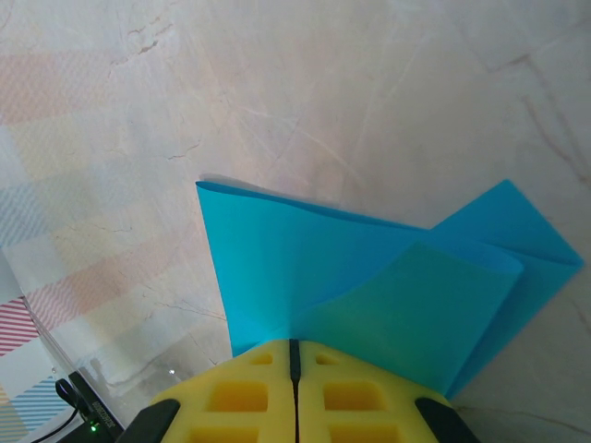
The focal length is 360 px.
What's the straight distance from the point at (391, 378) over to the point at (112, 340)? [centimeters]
It's about 22.5 centimeters.
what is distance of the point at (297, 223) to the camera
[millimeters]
That's 74 millimeters.
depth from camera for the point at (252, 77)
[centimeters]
Roughly 6.9 centimeters from the viewpoint.
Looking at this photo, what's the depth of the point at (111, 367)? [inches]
It's about 11.2 inches away.
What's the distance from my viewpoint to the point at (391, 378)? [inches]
Maybe 2.7 inches.
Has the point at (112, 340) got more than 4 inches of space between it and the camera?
Yes
